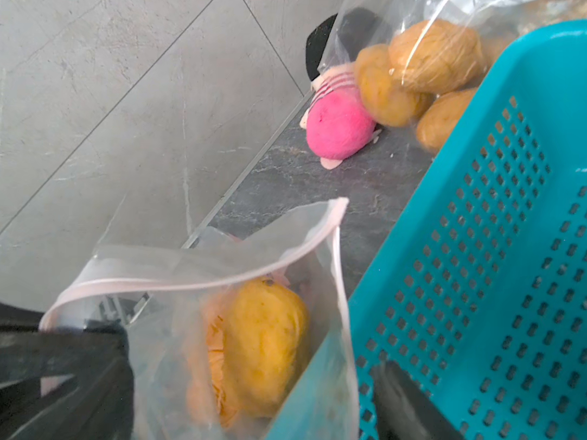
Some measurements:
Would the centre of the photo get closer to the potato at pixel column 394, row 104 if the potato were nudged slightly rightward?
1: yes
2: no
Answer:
2
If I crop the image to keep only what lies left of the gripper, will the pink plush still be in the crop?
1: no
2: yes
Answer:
1
